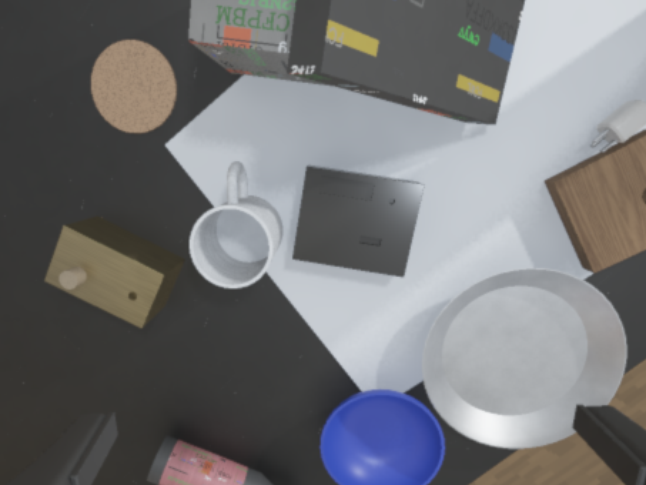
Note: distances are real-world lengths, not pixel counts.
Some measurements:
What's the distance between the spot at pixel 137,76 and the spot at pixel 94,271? 20 centimetres
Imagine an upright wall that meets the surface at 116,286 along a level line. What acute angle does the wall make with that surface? 90 deg
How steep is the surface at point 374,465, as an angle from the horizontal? 37 deg
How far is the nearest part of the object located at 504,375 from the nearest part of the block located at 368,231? 6 centimetres
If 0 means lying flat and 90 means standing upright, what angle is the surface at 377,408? 3 deg
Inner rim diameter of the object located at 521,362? 20 centimetres
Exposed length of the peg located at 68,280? 2 centimetres
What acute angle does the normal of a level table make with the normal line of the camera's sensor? 10 deg
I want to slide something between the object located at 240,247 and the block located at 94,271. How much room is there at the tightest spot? 4 centimetres
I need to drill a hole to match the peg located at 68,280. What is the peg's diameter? 2 centimetres
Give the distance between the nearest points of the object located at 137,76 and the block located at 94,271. 10 centimetres
